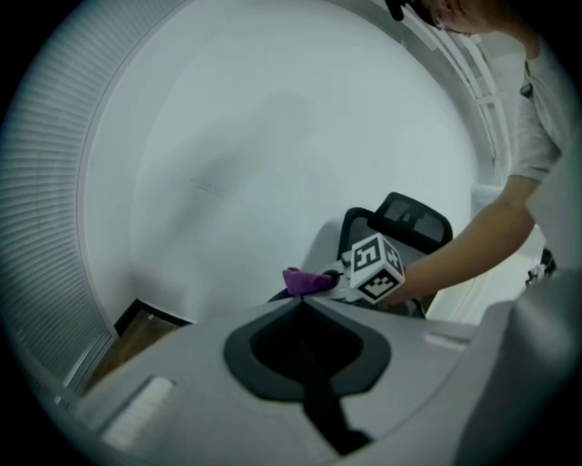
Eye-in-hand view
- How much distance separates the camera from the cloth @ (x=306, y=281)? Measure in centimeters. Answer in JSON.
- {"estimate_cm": 28.7}
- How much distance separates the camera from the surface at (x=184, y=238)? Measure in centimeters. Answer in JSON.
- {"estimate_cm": 51.9}
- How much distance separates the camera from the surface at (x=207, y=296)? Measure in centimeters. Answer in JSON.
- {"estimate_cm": 60.2}
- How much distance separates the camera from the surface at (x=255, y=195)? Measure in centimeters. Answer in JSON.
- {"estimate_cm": 54.7}
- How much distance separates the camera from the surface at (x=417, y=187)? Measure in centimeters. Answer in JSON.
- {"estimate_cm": 74.5}
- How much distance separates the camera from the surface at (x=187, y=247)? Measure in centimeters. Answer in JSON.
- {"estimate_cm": 53.2}
